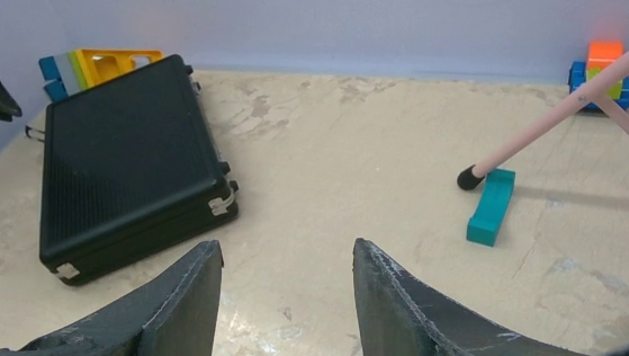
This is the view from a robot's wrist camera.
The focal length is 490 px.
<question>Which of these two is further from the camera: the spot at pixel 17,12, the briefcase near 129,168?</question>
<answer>The spot at pixel 17,12.</answer>
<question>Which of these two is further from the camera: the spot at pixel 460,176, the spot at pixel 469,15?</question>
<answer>The spot at pixel 469,15.</answer>
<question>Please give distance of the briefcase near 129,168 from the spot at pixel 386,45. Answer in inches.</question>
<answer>14.5 in.</answer>
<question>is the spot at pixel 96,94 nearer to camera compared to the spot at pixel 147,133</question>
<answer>No.</answer>
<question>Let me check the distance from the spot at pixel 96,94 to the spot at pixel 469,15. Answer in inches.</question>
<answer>19.7 in.</answer>
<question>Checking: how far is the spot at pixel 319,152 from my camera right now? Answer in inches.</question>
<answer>23.1 in.</answer>
